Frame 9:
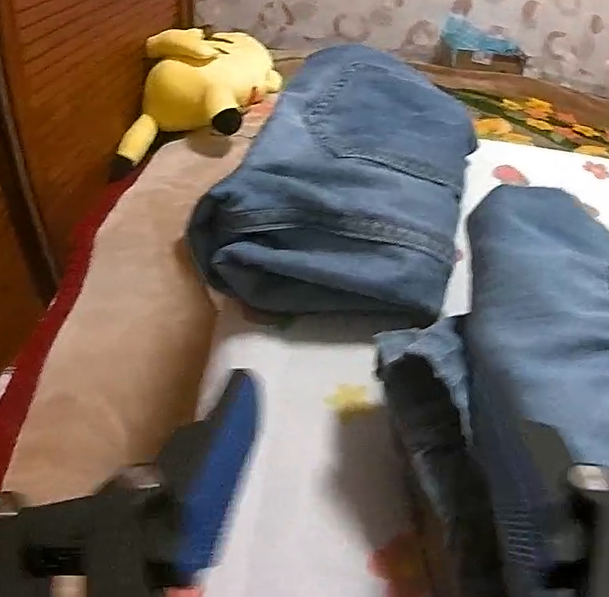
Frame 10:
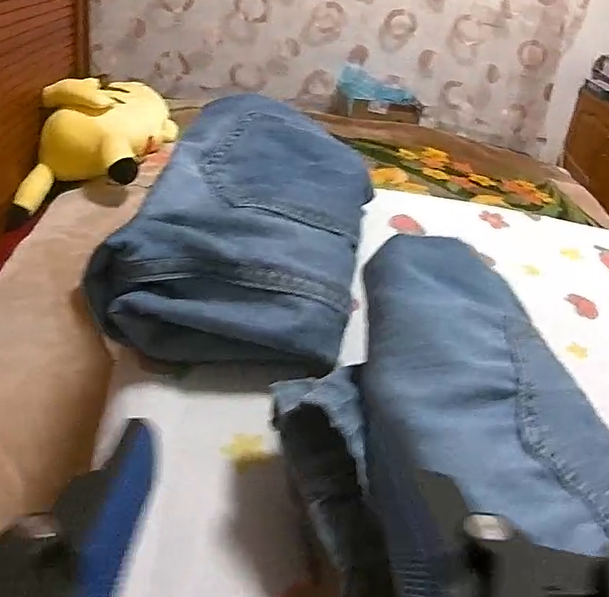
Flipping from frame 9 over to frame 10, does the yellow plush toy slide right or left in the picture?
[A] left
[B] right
[A] left
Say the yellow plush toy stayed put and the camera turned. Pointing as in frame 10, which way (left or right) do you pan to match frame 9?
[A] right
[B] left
[B] left
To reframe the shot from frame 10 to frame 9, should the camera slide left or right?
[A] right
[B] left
[B] left
